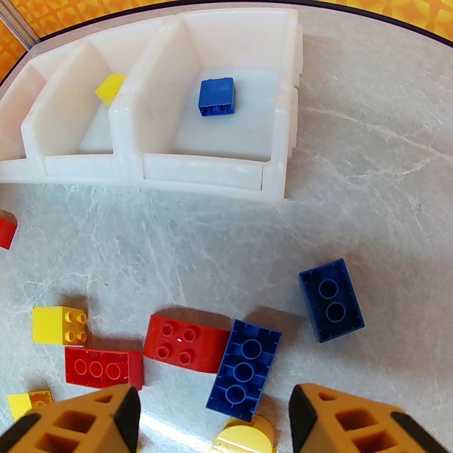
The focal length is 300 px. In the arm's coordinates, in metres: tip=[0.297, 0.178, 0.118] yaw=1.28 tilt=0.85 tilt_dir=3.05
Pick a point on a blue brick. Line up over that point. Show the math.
Blue brick: pixel (244, 369)
Where the gripper would land: (243, 369)
Gap right in the image ≈ 0.001 m
Gap up in the image ≈ 0.000 m
Image right, in the arm's axes = (cos(yaw), sin(yaw)) = (cos(1.28), sin(1.28)) = (0.287, 0.958)
Image up, in the arm's axes = (-sin(yaw), cos(yaw)) = (-0.958, 0.287)
Move = gap right × image right + gap up × image up = 0.001 × (0.287, 0.958) + 0.000 × (-0.958, 0.287) = (0.000, 0.001) m
Target = tip + move = (0.297, 0.178) + (0.000, 0.001) = (0.297, 0.179) m
Distance to move = √(0.000² + 0.001²) = 0.001 m
Lined up to begin with (within 0.02 m)? 0.001 < 0.02, so yes
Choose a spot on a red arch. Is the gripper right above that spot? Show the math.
Red arch: pixel (184, 343)
Where the gripper would land: (243, 369)
Gap right in the image ≈ -0.040 m
Gap up in the image ≈ 0.017 m
Image right, in the arm's axes = (cos(yaw), sin(yaw)) = (cos(1.28), sin(1.28)) = (0.287, 0.958)
Image up, in the arm's axes = (-sin(yaw), cos(yaw)) = (-0.958, 0.287)
Move = gap right × image right + gap up × image up = -0.040 × (0.287, 0.958) + 0.017 × (-0.958, 0.287) = (-0.028, -0.033) m
Target = tip + move = (0.297, 0.178) + (-0.028, -0.033) = (0.269, 0.145) m
Distance to move = √((-0.028)² + (-0.033)²) = 0.043 m
Lined up (within 0.02 m)? 0.043 ≥ 0.02, so no
